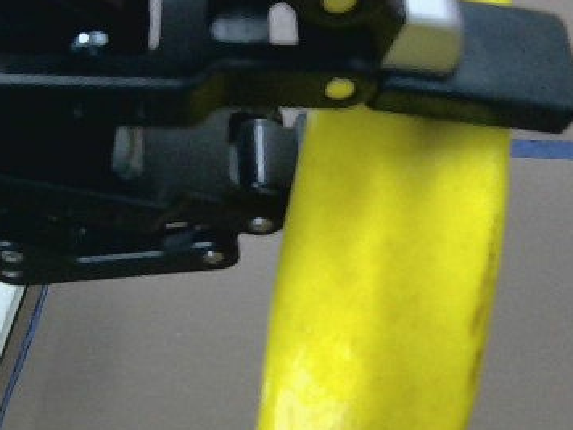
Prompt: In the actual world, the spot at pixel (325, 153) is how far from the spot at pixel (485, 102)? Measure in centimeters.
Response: 2.9 centimeters

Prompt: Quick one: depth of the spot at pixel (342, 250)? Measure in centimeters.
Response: 12.9 centimeters

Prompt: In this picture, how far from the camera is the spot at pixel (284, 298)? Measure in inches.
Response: 5.3 inches

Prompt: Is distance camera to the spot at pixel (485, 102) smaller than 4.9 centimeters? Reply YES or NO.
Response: NO

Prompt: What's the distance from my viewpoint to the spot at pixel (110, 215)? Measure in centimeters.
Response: 14.7 centimeters

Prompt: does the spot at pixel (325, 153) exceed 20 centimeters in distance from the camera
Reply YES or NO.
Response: NO

